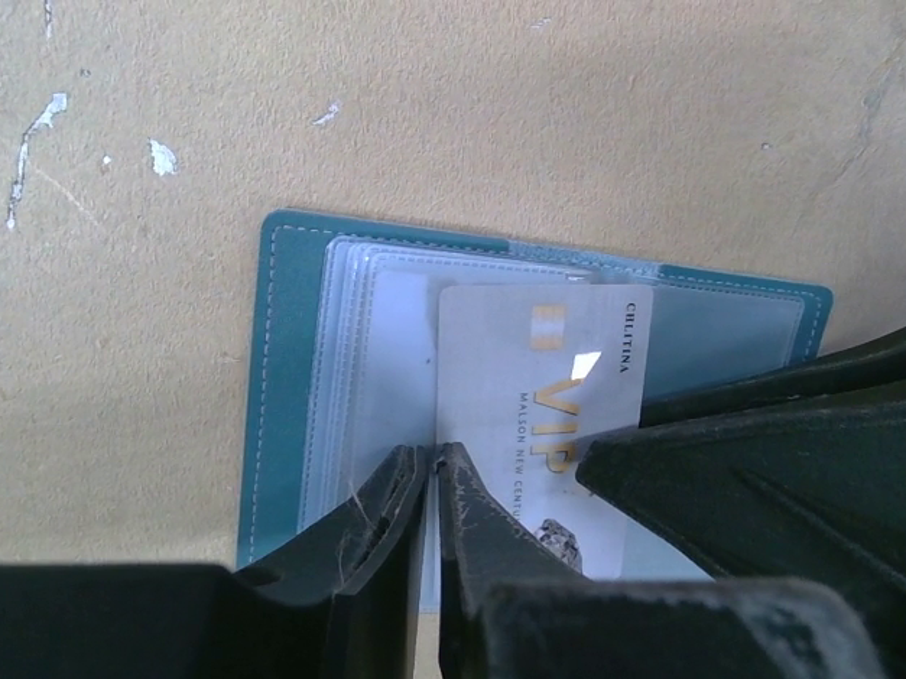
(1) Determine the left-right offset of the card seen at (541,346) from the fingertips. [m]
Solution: Roughly 0.027m to the right.
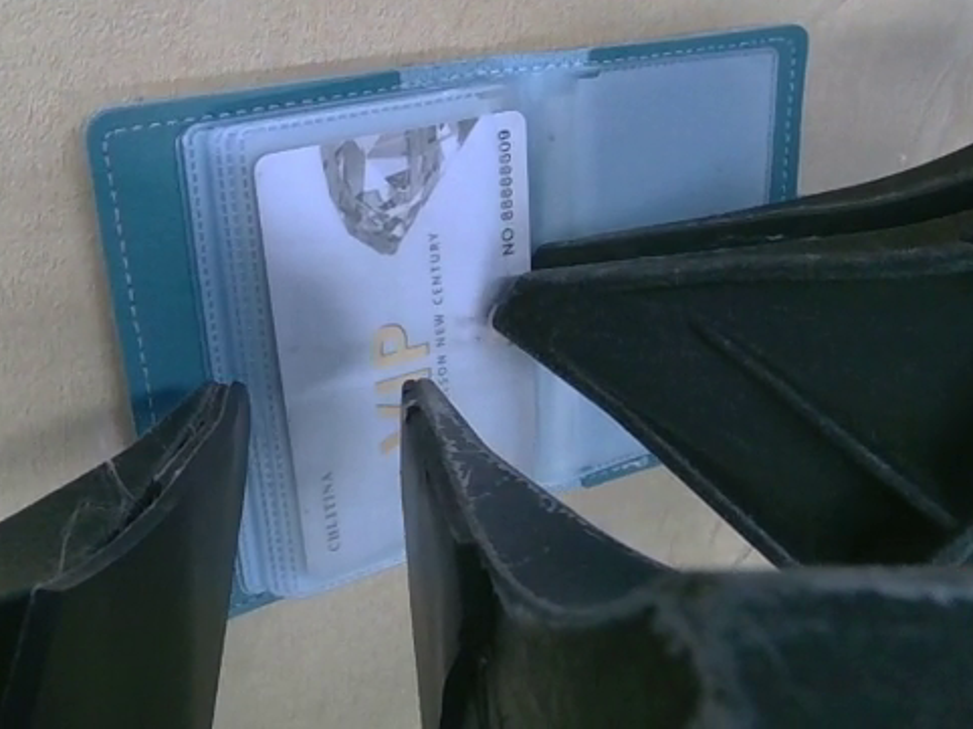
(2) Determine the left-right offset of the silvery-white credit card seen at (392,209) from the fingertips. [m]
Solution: Roughly 0.013m to the right.
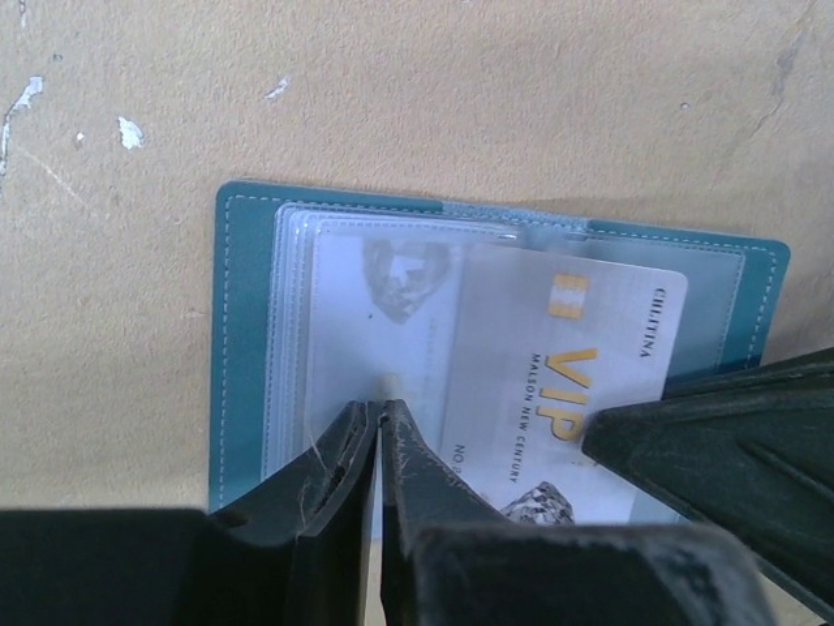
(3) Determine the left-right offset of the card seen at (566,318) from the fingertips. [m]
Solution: Roughly 0.051m to the right.
